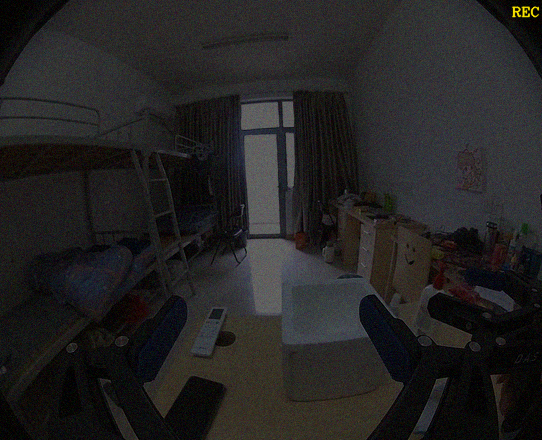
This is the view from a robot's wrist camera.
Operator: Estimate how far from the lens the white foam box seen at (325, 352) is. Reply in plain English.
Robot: Maybe 0.24m.
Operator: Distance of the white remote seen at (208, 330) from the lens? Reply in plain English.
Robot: Around 0.45m.
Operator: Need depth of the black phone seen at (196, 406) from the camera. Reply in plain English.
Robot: It's 0.25m away.
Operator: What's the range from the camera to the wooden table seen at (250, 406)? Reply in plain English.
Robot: About 0.27m from the camera.
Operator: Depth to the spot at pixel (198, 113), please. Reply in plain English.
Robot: That's 3.24m.
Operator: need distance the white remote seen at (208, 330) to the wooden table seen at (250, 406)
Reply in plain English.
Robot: Estimated: 0.23m.
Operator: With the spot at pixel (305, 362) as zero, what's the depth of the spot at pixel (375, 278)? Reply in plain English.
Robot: The spot at pixel (375, 278) is farther by 1.43m.
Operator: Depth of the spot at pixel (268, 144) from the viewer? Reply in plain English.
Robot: Close to 3.53m.
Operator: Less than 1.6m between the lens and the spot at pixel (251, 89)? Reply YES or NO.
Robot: NO
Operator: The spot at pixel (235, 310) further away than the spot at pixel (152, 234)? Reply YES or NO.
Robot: YES
